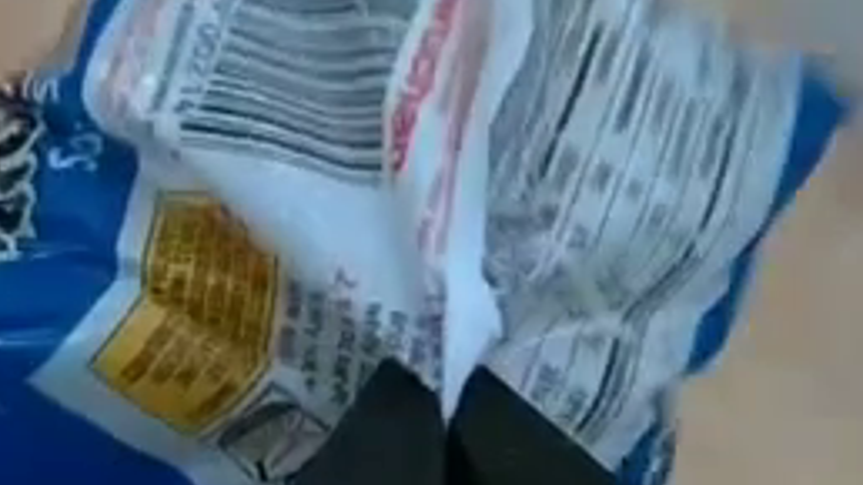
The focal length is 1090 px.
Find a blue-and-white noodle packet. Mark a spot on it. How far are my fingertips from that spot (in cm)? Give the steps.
Where the fingertips would meet: at (423, 411), depth ≈ 10.9 cm
Blue-and-white noodle packet: at (319, 252), depth ≈ 10.2 cm
Ahead = object depth - fingertip depth = 10.2 - 10.9 = -0.7 cm
Right of the fingertips ≈ -1.0 cm
Down from the fingertips ≈ -1.6 cm
Straight-line distance = √(ahead² + right² + down²) = √((-0.7)² + (-1.0)² + (-1.6)²) = 2.0 cm
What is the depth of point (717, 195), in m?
0.122
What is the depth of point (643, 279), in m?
0.119
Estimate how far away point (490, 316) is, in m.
0.100
